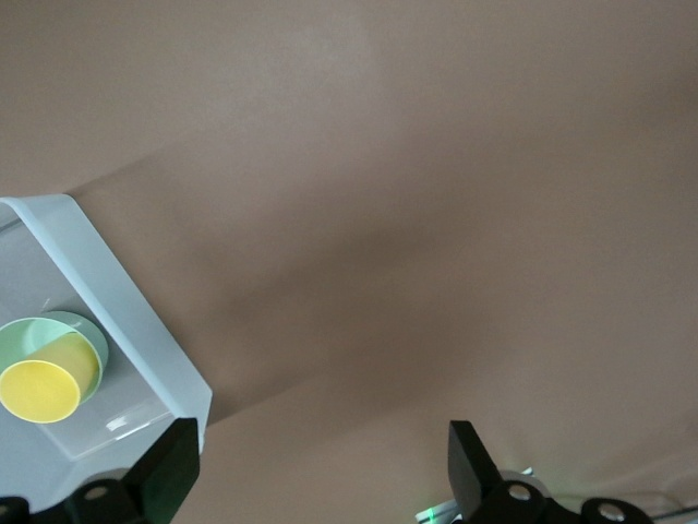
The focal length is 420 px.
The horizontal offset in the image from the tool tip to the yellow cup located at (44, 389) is 31 cm to the left.
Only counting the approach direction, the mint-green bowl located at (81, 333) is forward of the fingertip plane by 32 cm.
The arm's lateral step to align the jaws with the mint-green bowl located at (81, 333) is 30 cm to the left.
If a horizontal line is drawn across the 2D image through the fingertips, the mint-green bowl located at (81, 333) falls above it.
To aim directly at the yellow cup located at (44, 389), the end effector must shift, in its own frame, down.
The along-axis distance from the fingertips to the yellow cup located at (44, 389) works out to 26 cm.
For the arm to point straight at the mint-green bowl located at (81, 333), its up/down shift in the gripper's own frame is 4 cm down.
